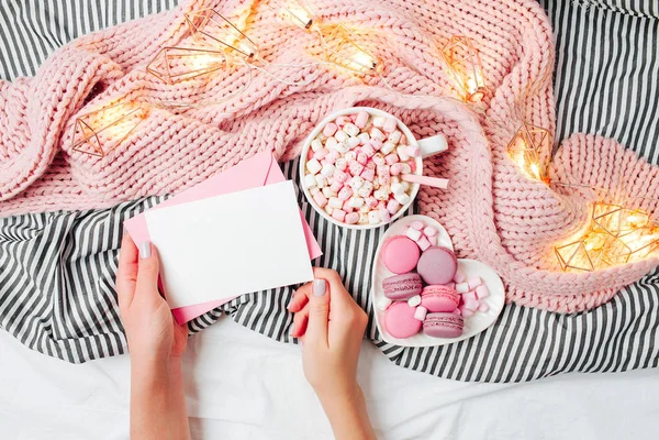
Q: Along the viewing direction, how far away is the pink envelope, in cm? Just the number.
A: 89
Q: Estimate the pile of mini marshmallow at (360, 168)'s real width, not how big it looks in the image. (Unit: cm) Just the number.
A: 11
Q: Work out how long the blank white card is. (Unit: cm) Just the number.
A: 15
